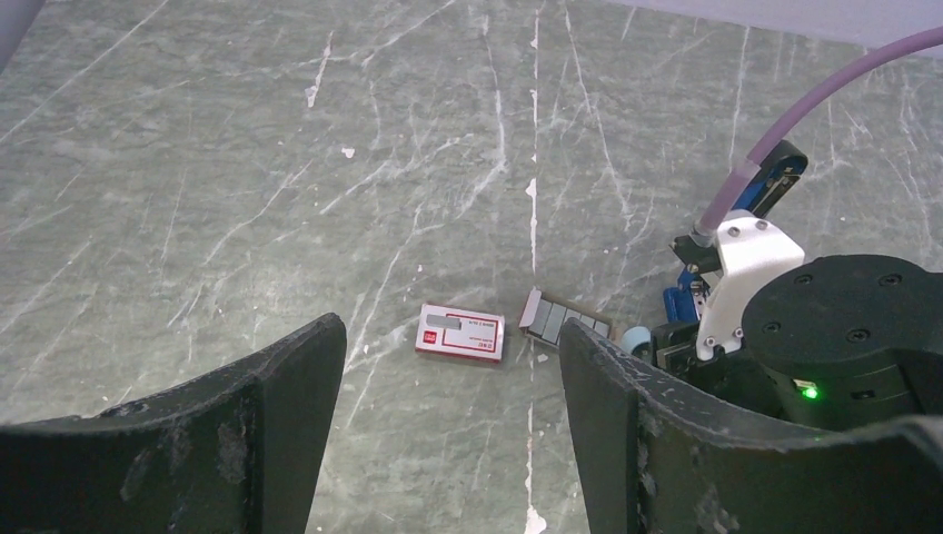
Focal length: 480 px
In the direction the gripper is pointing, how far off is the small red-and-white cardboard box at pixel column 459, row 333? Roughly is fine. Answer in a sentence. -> It's 123 millimetres.
